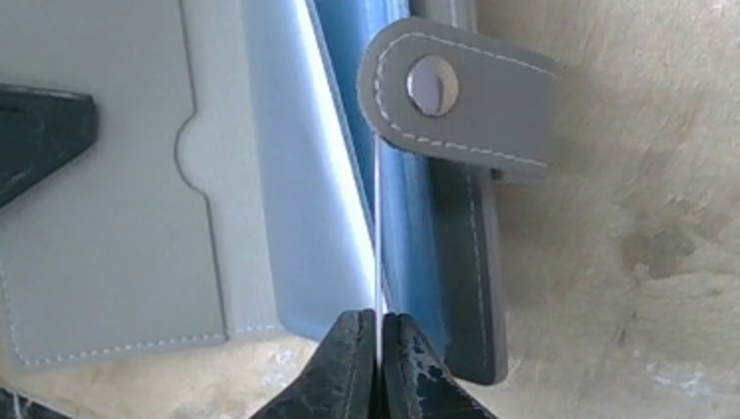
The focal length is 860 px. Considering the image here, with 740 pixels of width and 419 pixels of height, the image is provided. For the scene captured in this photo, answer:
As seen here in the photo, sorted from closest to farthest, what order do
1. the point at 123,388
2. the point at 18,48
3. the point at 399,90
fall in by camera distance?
the point at 399,90
the point at 18,48
the point at 123,388

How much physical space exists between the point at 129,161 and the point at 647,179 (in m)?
0.129

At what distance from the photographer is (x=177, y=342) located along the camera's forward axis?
0.235 meters

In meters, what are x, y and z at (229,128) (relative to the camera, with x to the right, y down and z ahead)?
(-0.036, -0.021, 0.223)

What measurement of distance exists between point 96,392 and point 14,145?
0.099 meters

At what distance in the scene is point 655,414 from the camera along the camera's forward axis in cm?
19.9

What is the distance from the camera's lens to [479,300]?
166mm

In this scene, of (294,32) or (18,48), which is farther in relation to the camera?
(18,48)

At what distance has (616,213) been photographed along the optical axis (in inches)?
7.73

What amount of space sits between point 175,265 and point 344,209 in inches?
3.14

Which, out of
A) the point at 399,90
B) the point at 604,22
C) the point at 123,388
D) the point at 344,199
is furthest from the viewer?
the point at 123,388

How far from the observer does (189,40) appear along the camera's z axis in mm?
216

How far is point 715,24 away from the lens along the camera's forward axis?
181mm

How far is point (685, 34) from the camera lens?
18.4cm

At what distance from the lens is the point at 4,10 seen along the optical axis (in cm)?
21.1

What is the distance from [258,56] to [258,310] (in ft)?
0.238

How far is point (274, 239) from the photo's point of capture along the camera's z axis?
0.204 meters

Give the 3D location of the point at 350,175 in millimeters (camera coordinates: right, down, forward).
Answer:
(-4, -7, 165)

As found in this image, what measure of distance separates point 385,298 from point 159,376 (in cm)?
12.6

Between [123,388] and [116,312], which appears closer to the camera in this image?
[116,312]

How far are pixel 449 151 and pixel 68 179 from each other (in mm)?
125

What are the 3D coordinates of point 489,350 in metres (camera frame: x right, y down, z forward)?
(0.023, 0.027, 0.167)

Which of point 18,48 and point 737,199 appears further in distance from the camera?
point 18,48
